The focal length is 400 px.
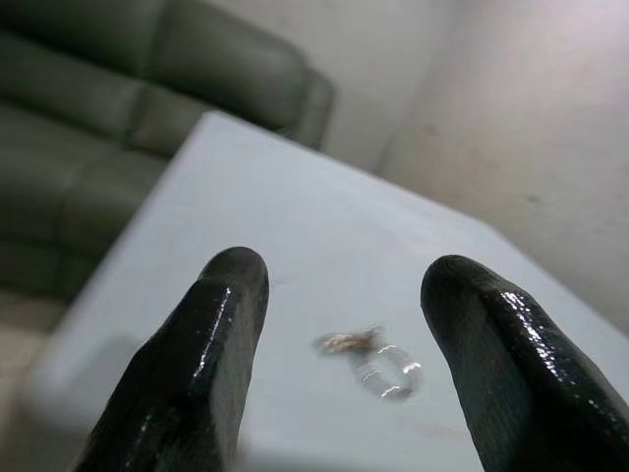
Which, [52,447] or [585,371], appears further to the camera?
[52,447]

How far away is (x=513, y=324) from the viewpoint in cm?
6.9

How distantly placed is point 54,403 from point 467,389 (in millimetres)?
144

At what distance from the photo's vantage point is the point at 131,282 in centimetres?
22.9

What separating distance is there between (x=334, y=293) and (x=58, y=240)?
88.2cm

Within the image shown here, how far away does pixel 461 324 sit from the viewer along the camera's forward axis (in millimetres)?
85

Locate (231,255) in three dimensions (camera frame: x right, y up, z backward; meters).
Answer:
(-0.021, -0.005, -0.096)

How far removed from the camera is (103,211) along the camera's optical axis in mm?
932

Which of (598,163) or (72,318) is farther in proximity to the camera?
(598,163)

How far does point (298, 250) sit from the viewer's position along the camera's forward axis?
383 mm

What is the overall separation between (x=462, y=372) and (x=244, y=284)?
49 millimetres

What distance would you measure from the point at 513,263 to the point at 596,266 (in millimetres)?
226

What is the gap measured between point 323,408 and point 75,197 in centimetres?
91.9

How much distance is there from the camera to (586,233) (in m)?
0.919

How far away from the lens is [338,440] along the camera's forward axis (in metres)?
0.190

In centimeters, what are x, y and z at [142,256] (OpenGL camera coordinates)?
(-11.6, -1.3, -25.9)

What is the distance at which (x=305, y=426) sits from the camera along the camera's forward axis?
0.189 metres

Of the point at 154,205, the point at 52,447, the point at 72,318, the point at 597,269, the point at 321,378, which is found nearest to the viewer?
the point at 52,447

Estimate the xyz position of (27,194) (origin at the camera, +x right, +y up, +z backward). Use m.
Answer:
(-0.655, 0.093, -0.880)

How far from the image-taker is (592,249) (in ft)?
2.953

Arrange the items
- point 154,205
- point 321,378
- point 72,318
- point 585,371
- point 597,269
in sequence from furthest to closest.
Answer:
1. point 597,269
2. point 154,205
3. point 321,378
4. point 72,318
5. point 585,371

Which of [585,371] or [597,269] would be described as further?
[597,269]

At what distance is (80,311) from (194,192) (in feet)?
0.752
